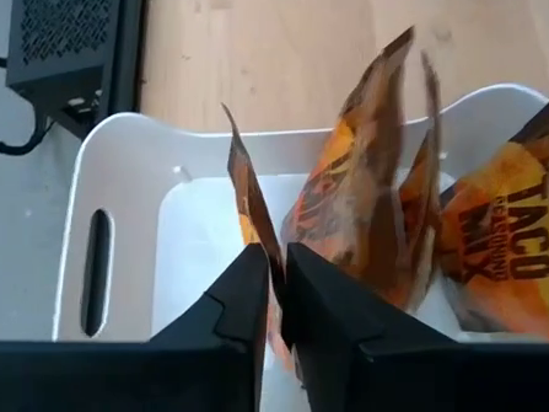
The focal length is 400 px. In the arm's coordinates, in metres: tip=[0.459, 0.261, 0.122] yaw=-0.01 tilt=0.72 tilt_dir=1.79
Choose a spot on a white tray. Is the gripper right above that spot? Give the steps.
White tray: pixel (152, 166)
Spot straight below the gripper: (303, 301)
Error right in the image ≈ -0.076 m
Error up in the image ≈ 0.070 m
Image right, in the arm's axes = (cos(yaw), sin(yaw)) = (cos(-0.01), sin(-0.01)) = (1.000, -0.010)
Image up, in the arm's axes = (-sin(yaw), cos(yaw)) = (0.010, 1.000)
Move = error right * image right + error up * image up = -0.076 * (1.000, -0.010) + 0.070 * (0.010, 1.000) = (-0.075, 0.071) m
Goal = tip + move = (0.459, 0.261) + (-0.075, 0.071) = (0.384, 0.332) m
Length of the move = sqrt((-0.075)^2 + 0.071^2) = 0.103 m
Lined up (within 0.02 m)? 0.103 >= 0.02, so no
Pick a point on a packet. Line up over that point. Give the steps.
Packet: pixel (534, 239)
Spot straight below the gripper: (303, 301)
Error right in the image ≈ 0.081 m
Error up in the image ≈ 0.012 m
Image right, in the arm's axes = (cos(yaw), sin(yaw)) = (cos(-0.01), sin(-0.01)) = (1.000, -0.010)
Image up, in the arm's axes = (-sin(yaw), cos(yaw)) = (0.010, 1.000)
Move = error right * image right + error up * image up = 0.081 * (1.000, -0.010) + 0.012 * (0.010, 1.000) = (0.081, 0.011) m
Goal = tip + move = (0.459, 0.261) + (0.081, 0.011) = (0.540, 0.272) m
Length of the move = sqrt(0.081^2 + 0.011^2) = 0.082 m
Lined up already (within 0.02 m)? 0.082 >= 0.02, so no
